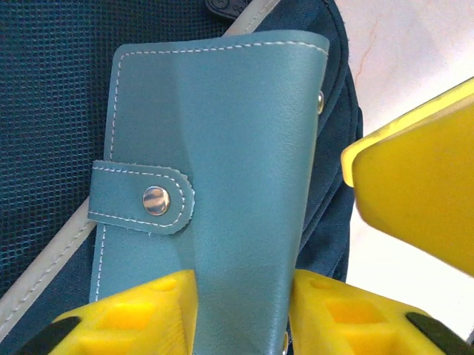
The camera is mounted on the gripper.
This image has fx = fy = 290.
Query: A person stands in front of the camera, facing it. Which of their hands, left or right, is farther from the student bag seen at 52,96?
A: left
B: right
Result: A
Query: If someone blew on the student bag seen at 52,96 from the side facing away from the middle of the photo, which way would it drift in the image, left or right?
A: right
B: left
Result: A
